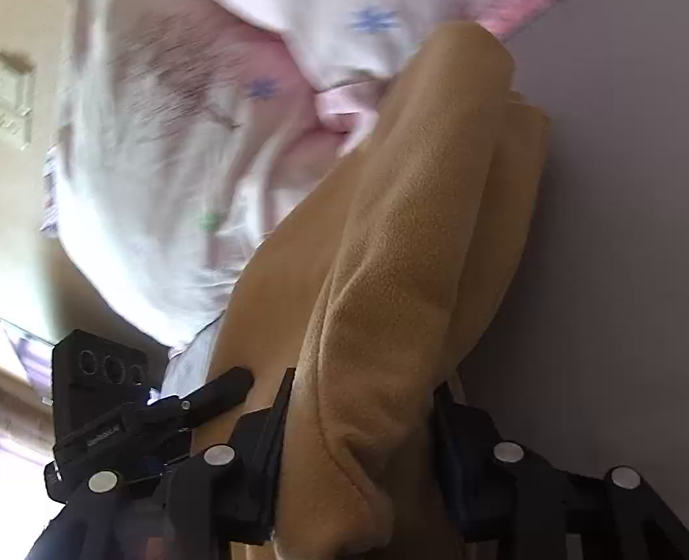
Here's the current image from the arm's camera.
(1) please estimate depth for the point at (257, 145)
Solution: 30.6 centimeters
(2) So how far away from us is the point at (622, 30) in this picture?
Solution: 13.4 centimeters
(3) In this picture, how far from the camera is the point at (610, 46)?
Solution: 13.9 centimeters
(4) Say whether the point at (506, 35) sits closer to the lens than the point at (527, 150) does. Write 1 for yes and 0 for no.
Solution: 0
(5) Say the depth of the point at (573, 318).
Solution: 12.0 centimeters
